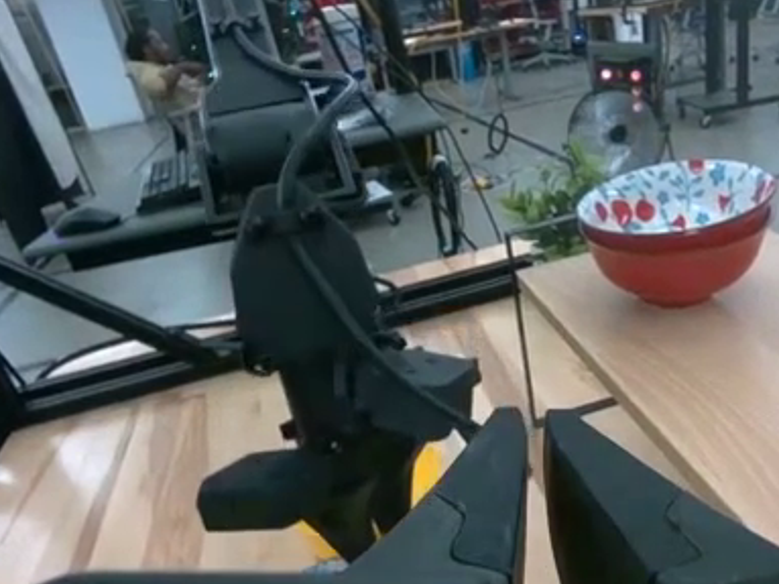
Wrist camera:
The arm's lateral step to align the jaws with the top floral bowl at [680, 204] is 13.5 cm to the right.
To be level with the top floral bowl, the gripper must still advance 36.3 cm.
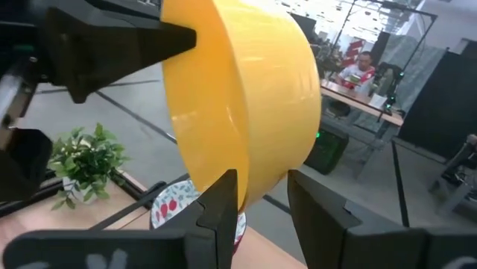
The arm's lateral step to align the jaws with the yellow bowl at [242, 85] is 1.0 cm to the left.
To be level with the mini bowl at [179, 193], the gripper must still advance 19.4 cm.
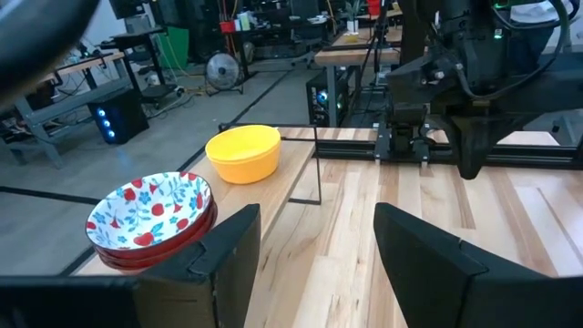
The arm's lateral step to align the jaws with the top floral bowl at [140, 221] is 18.4 cm to the left.
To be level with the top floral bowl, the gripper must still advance 19.5 cm.
